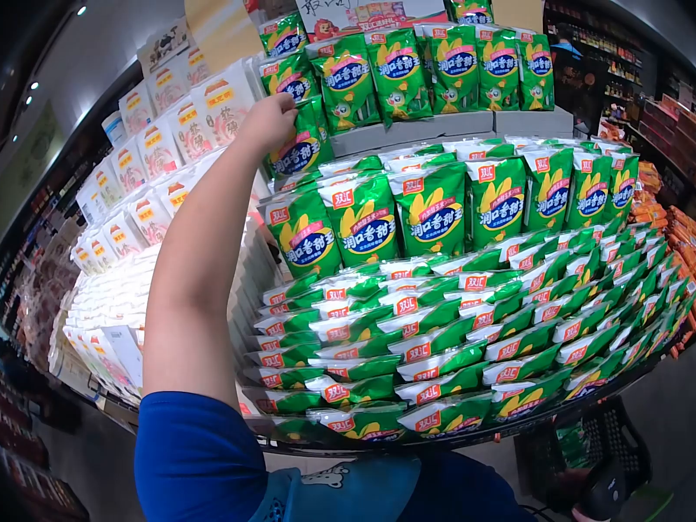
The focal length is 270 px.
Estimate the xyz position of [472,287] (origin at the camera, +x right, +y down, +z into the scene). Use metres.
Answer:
(0.174, 0.035, 0.346)

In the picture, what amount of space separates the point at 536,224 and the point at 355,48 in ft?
1.466

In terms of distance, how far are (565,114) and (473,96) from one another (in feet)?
0.822

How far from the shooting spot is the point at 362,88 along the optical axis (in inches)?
16.64

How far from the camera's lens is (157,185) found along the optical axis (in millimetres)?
442

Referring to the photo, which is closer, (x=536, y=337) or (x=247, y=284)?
(x=536, y=337)

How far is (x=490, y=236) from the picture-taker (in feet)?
1.268

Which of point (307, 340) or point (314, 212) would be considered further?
point (314, 212)

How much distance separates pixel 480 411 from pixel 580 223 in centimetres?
37.3

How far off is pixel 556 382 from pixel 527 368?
0.151ft

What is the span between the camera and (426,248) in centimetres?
41.4

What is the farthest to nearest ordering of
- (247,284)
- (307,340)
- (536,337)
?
(247,284) → (307,340) → (536,337)

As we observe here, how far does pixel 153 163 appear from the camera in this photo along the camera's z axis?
509mm

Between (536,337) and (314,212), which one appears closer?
(536,337)

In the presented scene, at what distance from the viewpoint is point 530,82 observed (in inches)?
14.43

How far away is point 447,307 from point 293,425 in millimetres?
235

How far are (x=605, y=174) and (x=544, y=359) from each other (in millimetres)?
359

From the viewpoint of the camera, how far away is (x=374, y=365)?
0.942 feet

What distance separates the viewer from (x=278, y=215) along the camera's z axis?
397 mm

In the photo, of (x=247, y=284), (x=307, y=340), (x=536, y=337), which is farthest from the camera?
(x=247, y=284)

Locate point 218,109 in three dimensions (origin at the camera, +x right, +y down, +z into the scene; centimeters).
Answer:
(-24.7, -28.5, 40.1)

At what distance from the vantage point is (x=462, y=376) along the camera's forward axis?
0.263 metres

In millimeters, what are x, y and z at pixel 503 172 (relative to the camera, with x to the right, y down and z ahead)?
(226, -135, 333)
